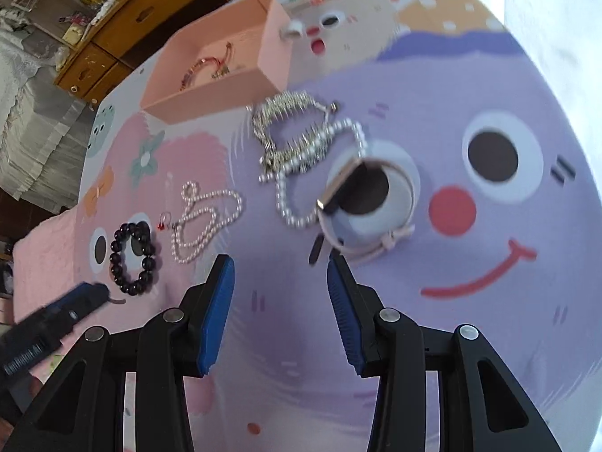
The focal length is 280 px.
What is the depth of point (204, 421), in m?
0.19
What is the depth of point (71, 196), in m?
1.64
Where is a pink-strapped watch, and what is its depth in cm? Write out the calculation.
Position in the image: (367, 202)
Edge pixels: (331, 246), (406, 171)
Apparent size = sqrt((406 - 331)^2 + (246 - 171)^2) = 106 px
True size: about 7.3 cm
Depth = focal length * true size / apparent size = 280 * 7.3 / 106 = 19.3 cm
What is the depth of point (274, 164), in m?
0.22
